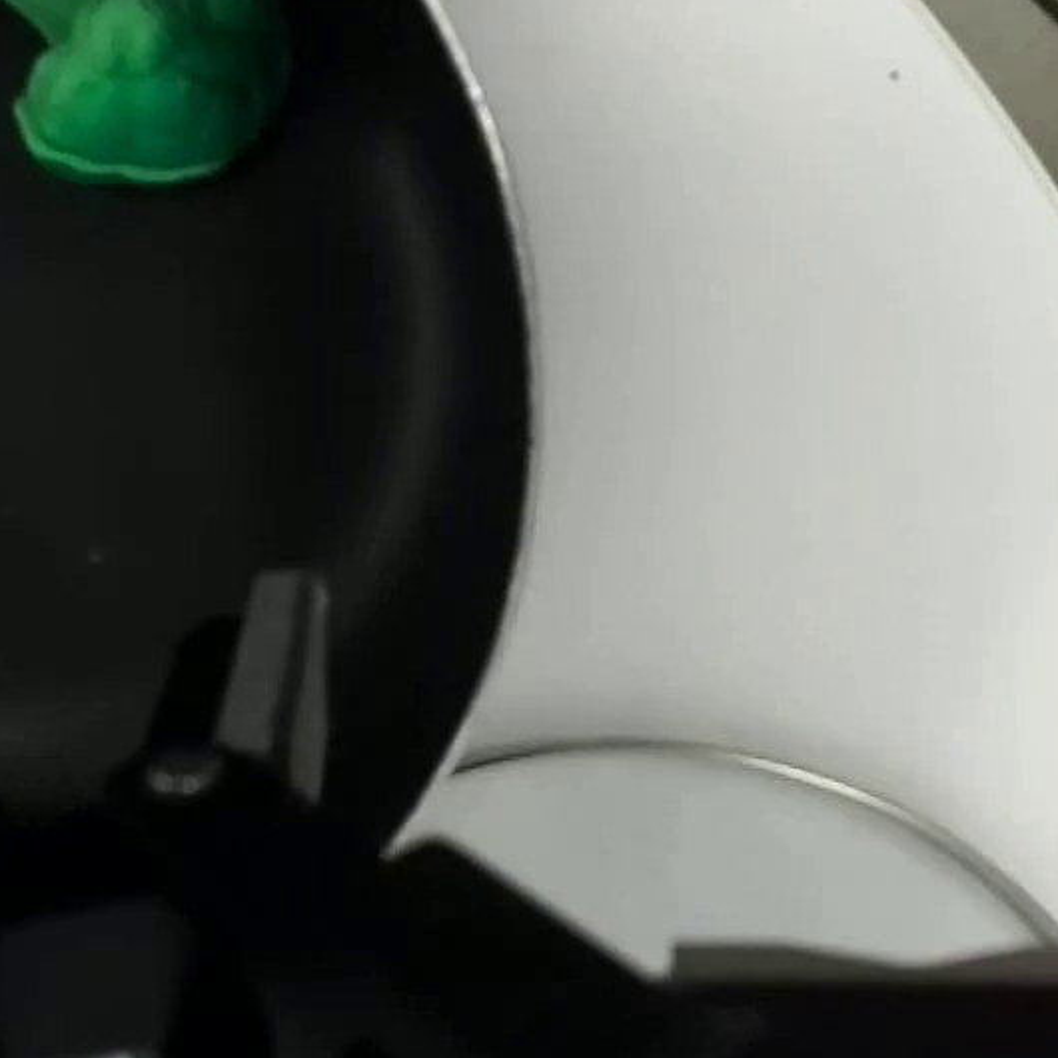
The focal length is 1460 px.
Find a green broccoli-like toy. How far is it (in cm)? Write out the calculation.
Pixel: (152, 78)
Opposite edges: (34, 56), (280, 16)
Size in pixels = √((280 − 34)² + (56 − 16)²) = 249 px
Physical size ≈ 4.7 cm
Distance = focal length × physical size ÷ size in pixels = 1460 × 4.7 ÷ 249 = 27.6 cm
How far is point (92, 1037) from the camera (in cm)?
11.4
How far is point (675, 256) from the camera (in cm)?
31.6
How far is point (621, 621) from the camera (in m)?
0.332
